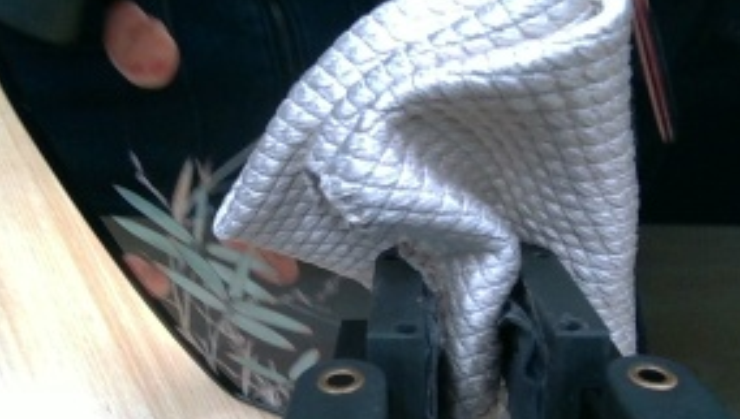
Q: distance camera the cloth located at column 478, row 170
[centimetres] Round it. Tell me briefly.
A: Looks like 9 cm.
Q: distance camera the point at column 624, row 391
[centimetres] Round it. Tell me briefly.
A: Looks like 6 cm.
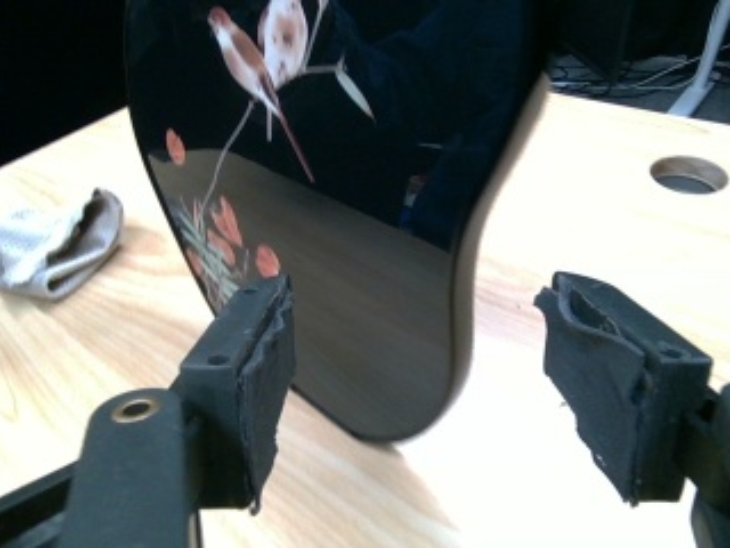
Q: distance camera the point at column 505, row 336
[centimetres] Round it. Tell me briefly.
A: Looks like 26 cm.
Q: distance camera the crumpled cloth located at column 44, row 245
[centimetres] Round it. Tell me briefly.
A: Looks like 34 cm.
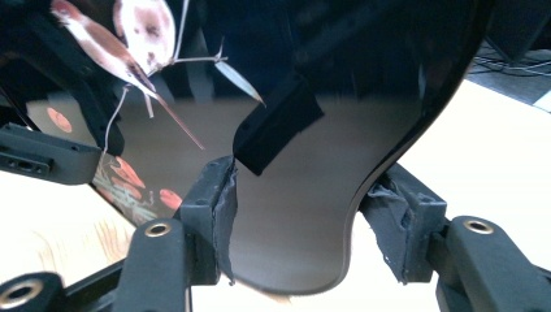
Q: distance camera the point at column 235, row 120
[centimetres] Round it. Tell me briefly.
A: Looks like 10 cm.
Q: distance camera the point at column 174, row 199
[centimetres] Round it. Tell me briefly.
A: Looks like 17 cm.
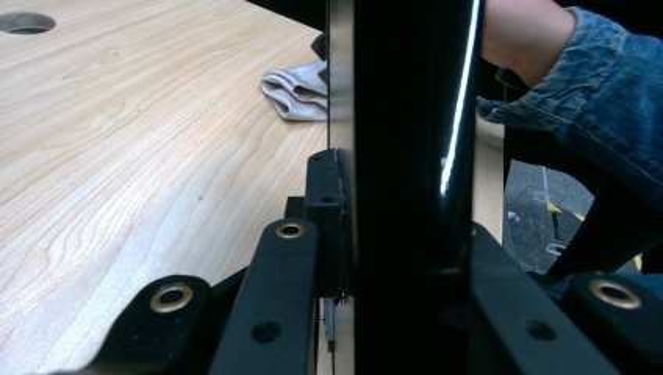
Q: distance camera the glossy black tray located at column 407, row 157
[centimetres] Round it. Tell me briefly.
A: Looks like 6 cm.
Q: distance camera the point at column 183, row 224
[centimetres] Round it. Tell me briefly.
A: Looks like 23 cm.
